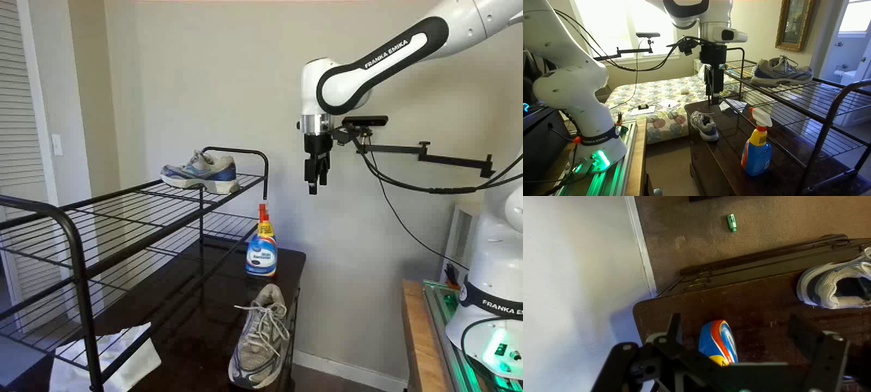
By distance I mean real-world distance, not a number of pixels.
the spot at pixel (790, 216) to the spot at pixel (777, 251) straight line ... 0.24 m
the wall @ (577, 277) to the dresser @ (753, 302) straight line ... 0.59 m
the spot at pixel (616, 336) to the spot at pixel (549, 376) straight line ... 0.32 m
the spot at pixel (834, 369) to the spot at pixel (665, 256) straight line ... 1.24 m
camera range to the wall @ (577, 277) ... 0.68 m
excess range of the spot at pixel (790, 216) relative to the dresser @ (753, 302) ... 0.64 m
